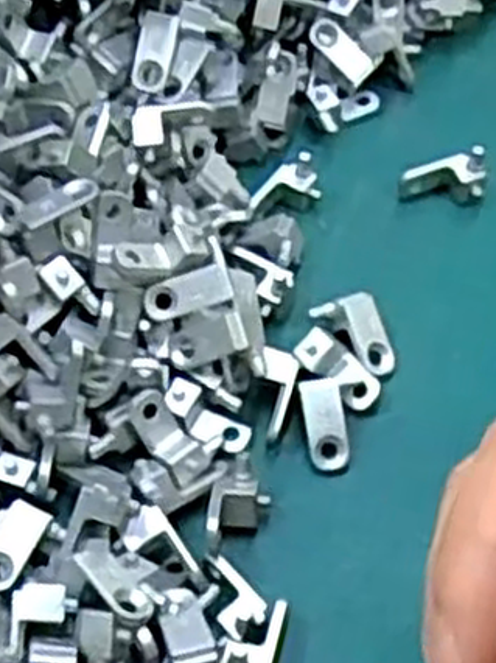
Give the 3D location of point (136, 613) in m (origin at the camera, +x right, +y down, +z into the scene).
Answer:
(-0.024, 0.060, 0.245)

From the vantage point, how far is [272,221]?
1.062 ft

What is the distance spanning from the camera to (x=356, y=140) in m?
0.355

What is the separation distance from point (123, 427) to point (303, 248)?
3.13 inches

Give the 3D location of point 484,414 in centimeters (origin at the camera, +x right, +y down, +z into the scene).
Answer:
(6.3, 2.2, 30.6)

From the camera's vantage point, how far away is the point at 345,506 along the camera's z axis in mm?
287

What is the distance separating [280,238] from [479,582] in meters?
0.150

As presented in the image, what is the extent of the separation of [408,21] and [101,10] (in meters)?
0.111

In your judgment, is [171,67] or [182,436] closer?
[182,436]

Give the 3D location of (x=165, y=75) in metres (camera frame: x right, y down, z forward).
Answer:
(-0.023, -0.072, 0.322)

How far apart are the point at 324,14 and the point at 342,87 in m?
0.023

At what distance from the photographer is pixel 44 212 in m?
0.285

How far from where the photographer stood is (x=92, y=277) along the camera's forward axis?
11.40 inches

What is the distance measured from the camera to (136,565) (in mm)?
258

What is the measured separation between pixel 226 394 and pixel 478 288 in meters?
0.084

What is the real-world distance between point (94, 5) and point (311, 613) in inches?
6.90

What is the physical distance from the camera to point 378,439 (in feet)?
0.977

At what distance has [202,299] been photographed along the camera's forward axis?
0.968ft

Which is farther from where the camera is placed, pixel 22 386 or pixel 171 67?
pixel 171 67

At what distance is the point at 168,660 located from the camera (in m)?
0.241
